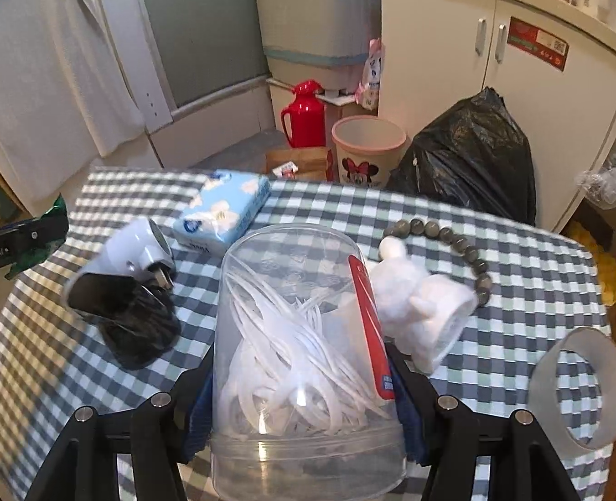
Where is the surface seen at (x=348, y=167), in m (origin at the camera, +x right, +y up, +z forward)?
(0.127, 0.264, 0.868)

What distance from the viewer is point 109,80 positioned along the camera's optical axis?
0.684 metres

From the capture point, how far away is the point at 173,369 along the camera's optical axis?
0.148 m

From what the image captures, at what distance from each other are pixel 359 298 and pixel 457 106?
2.253 feet

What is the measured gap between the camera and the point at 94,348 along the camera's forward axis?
15.8cm

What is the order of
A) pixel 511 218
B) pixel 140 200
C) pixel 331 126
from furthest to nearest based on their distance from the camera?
pixel 331 126, pixel 511 218, pixel 140 200

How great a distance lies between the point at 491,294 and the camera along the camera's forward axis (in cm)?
16.5

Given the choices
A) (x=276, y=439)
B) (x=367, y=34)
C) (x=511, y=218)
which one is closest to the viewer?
(x=276, y=439)

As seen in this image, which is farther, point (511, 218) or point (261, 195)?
point (511, 218)

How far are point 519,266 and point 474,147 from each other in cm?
49.8

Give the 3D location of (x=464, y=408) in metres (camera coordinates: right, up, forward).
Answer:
(0.048, -0.047, 0.066)

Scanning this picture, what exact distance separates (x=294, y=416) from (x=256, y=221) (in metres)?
0.171

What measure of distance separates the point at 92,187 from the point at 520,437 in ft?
1.397

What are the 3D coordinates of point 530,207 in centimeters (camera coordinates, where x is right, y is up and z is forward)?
(50.9, 10.9, 49.2)

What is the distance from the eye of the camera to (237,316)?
0.095 metres

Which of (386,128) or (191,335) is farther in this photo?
(386,128)

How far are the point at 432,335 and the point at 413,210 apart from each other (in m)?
0.125

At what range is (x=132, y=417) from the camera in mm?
57

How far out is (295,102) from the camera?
33.54 inches

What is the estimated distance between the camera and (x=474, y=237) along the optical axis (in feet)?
0.629

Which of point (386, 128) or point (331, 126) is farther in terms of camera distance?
point (331, 126)

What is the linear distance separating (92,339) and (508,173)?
0.735 meters

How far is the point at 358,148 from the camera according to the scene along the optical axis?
784 millimetres
